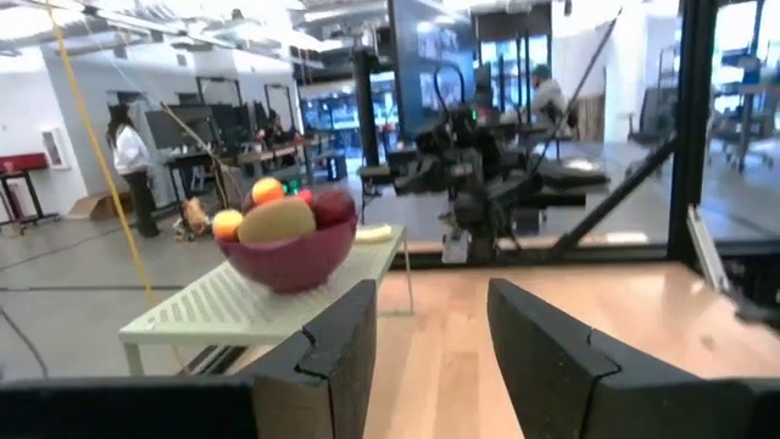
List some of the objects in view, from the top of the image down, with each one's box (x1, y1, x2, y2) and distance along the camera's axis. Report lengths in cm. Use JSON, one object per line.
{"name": "large black monitor", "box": [208, 104, 251, 145], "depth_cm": 459.9}
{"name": "large black monitor", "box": [145, 105, 217, 149], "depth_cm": 411.4}
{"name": "red box", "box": [0, 152, 49, 172], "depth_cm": 468.0}
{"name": "orange fruit", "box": [251, 178, 285, 205], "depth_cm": 40.5}
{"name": "red apple", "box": [312, 190, 356, 229], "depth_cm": 39.1}
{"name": "orange fruit", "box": [212, 210, 244, 241], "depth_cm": 37.1}
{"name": "purple bowl", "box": [217, 217, 357, 294], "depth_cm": 36.8}

